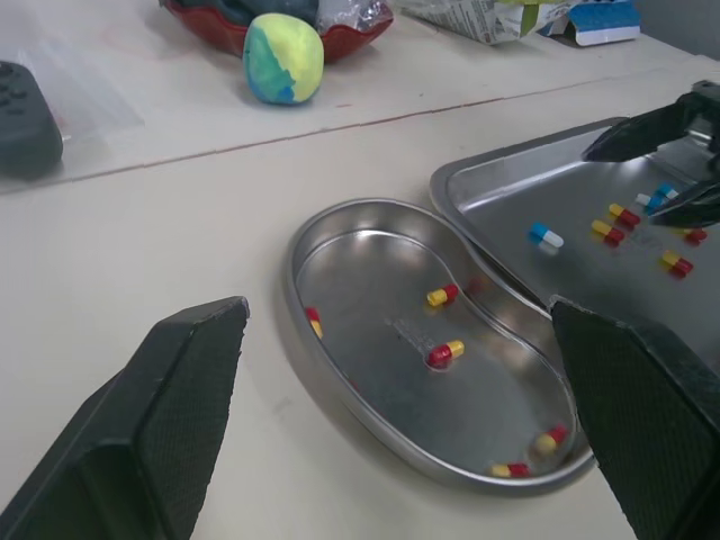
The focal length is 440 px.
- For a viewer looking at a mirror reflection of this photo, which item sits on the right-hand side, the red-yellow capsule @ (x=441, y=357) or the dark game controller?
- the dark game controller
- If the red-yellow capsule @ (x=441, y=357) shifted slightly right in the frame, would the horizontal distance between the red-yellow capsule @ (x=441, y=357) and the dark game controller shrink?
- no
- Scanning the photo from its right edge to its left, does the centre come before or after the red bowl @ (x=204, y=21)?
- before
